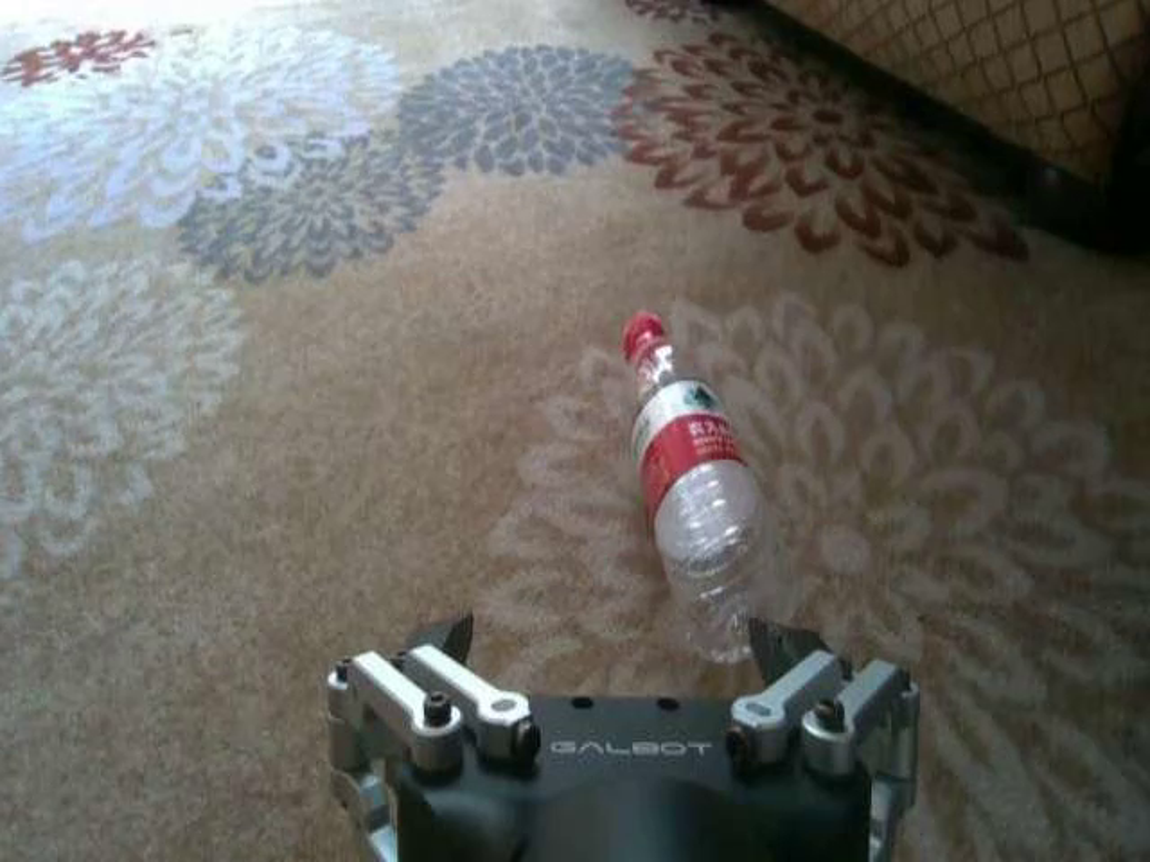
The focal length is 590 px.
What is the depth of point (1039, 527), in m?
0.376
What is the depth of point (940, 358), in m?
0.474
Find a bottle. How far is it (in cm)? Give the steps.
Location: (716, 537)
Opposite edges: (645, 500), (748, 468)
Apparent span = sqrt((748 - 645)^2 + (500 - 468)^2) = 108 px
Actual span ≈ 5.8 cm
Distance from the camera = focal length * actual span / apparent span = 590 * 5.8 / 108 = 31.7 cm
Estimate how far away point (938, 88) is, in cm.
64.4
